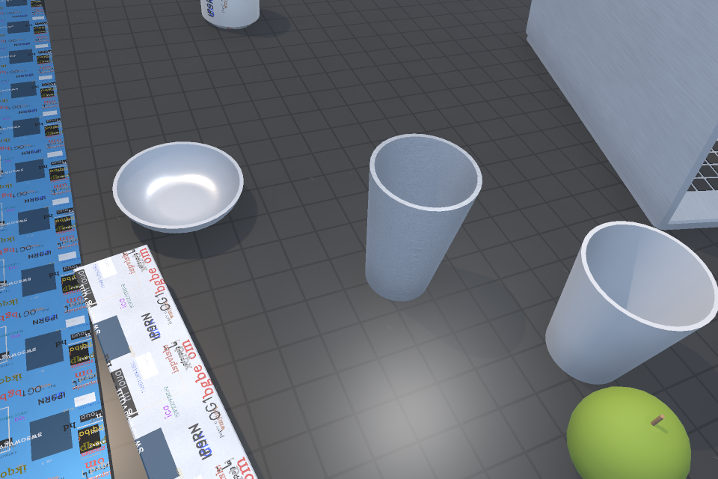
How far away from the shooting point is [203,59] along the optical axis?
23.53 inches

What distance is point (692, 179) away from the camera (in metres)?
0.450

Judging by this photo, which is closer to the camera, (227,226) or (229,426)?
(229,426)

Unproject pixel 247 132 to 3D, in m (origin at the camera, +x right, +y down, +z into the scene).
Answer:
(-0.108, -0.104, 0.526)

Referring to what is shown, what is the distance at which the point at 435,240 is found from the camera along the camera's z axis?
35.3cm

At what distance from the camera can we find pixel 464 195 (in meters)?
0.370

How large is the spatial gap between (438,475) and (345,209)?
228 millimetres

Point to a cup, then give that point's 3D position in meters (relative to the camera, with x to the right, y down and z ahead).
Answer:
(407, 227), at (0.031, -0.008, 0.341)

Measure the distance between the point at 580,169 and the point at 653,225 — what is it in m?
0.088

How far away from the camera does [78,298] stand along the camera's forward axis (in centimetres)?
142.0

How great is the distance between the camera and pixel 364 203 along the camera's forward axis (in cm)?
48.0

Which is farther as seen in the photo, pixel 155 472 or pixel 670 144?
pixel 670 144

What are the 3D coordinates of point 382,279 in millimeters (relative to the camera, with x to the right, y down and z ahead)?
(17, 29, 400)

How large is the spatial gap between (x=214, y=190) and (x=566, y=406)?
32.2 centimetres

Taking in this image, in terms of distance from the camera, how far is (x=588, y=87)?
57.6 cm

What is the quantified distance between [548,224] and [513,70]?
0.255 metres

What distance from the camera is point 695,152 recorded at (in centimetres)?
43.1

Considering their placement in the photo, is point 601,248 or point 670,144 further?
point 670,144

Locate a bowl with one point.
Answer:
(178,186)
